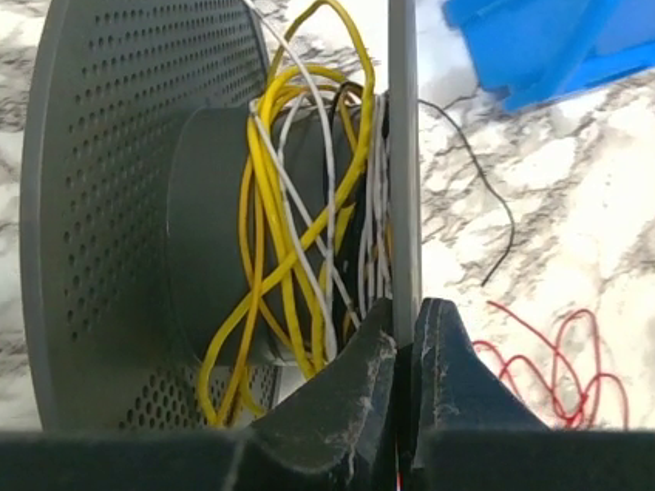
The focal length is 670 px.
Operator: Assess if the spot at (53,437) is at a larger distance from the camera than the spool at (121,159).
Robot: No
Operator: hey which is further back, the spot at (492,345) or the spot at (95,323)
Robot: The spot at (492,345)
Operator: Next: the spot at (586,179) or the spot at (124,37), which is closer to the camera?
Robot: The spot at (124,37)
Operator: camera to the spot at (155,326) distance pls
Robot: Around 0.184 metres
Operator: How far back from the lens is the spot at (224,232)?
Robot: Around 0.186 metres
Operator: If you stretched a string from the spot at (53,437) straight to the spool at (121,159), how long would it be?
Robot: Around 0.141 metres
